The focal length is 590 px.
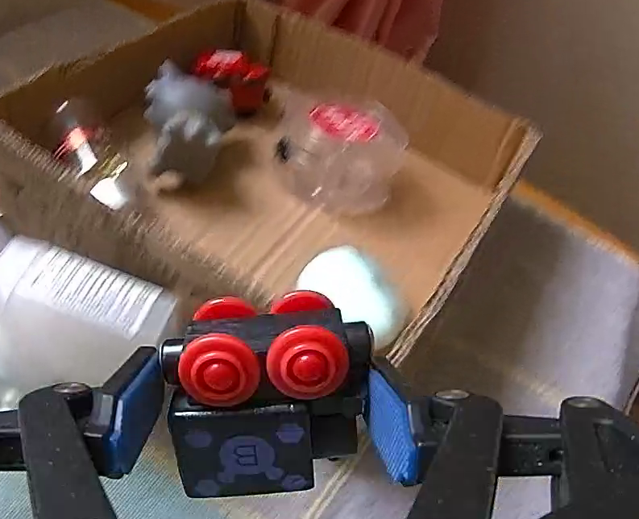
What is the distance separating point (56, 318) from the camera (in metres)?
0.229

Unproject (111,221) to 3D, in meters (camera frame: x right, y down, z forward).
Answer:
(-0.091, -0.016, 0.253)

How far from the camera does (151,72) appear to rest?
39.0 cm

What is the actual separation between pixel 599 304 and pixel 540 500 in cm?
16.1

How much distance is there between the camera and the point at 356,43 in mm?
411

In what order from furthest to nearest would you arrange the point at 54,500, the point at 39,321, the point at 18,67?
the point at 18,67
the point at 39,321
the point at 54,500

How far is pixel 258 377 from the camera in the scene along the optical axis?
13.0cm

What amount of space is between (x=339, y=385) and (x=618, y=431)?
0.216ft

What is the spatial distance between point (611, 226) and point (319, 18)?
70.1cm

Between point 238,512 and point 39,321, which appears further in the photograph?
point 238,512

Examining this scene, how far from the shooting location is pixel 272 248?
0.334 meters

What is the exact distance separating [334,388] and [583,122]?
3.381 ft

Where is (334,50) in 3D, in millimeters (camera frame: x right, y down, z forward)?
(13, -152, 422)

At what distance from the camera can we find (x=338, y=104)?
38.0 cm

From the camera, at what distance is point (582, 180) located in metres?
1.067

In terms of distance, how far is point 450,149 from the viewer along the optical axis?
16.57 inches

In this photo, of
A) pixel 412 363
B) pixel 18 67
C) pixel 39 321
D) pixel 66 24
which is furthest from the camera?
pixel 66 24

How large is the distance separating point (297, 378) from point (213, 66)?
320 mm

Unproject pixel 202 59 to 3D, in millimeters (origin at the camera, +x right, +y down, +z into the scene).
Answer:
(-82, -143, 407)

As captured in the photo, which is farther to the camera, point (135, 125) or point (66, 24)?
point (66, 24)

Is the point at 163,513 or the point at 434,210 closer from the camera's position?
the point at 163,513

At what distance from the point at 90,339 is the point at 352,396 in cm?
13.5

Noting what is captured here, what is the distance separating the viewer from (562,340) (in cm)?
35.8
